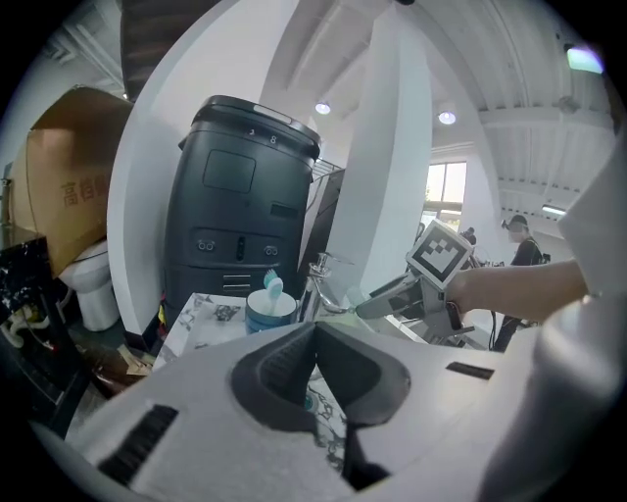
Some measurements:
From the viewpoint of this photo, the spot at pixel <221, 132> is 36.2cm away.
Of the spot at pixel <205, 167> and the spot at pixel <222, 273>, the one sitting further away is the spot at pixel <222, 273>.
The image puts the spot at pixel <270, 118> at a depth of 37.5cm.
The estimated depth of the spot at pixel <348, 359> from the camera is 7.1cm.
Of the spot at pixel <311, 346> and the spot at pixel <295, 280>, the one nearer the lens is the spot at pixel <311, 346>.
